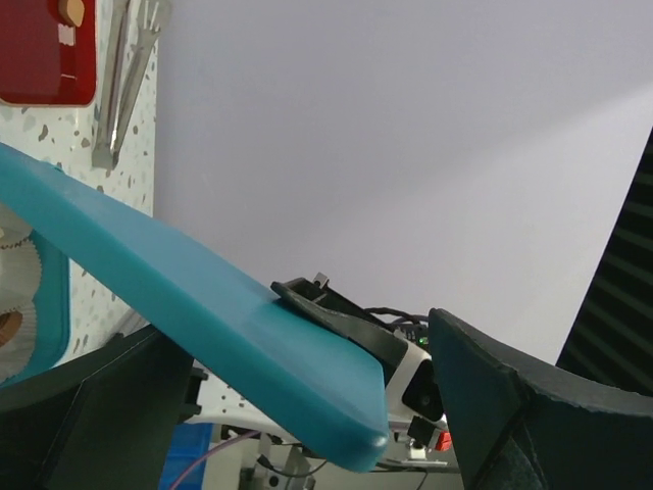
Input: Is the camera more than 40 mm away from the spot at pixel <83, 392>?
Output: yes
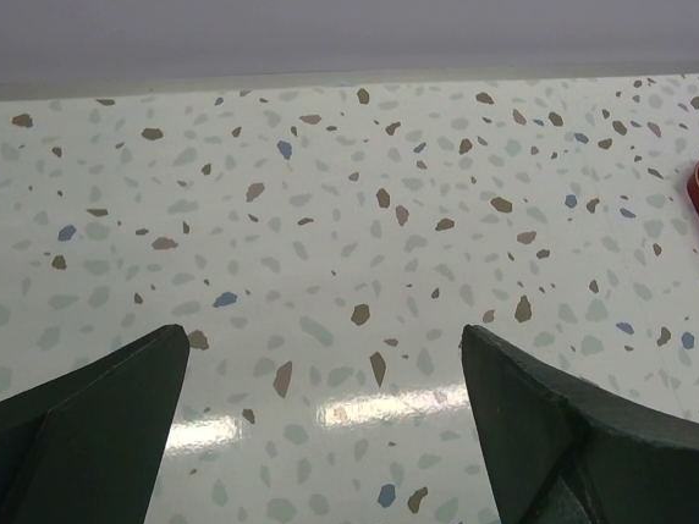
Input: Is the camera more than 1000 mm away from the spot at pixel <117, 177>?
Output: no
